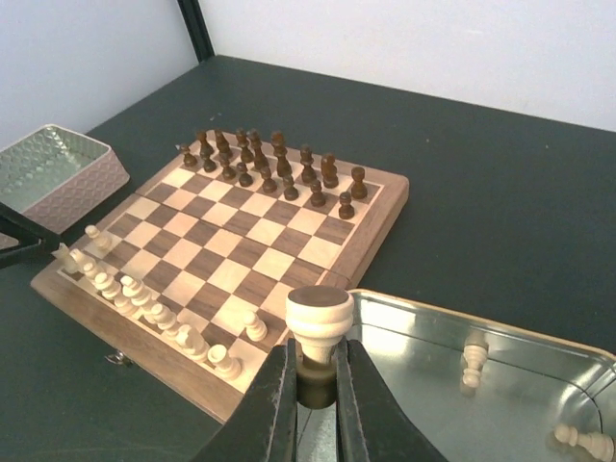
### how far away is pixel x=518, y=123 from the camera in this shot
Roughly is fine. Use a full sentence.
The distance between the lens and pixel x=518, y=123 is 47 centimeters.

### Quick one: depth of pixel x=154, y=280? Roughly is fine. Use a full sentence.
The camera is separated from pixel x=154, y=280 by 35 centimeters.

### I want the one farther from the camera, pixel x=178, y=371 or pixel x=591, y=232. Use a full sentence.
In this photo, of pixel x=178, y=371 and pixel x=591, y=232, the more distant one is pixel x=591, y=232.

